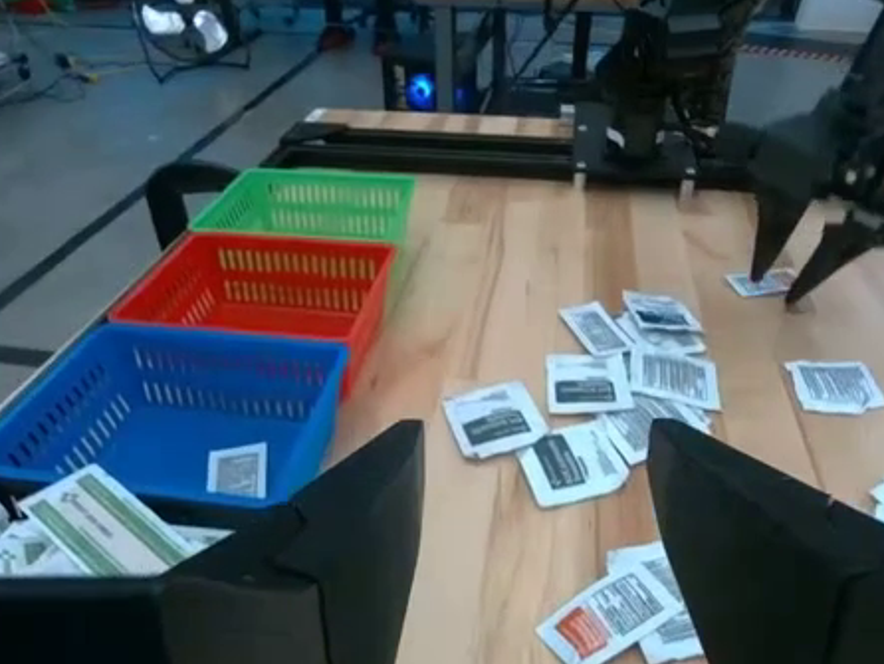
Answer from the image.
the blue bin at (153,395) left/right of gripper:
left
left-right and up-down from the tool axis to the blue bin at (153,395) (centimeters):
left 21.0; down 10.8
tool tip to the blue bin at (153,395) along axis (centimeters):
25.6
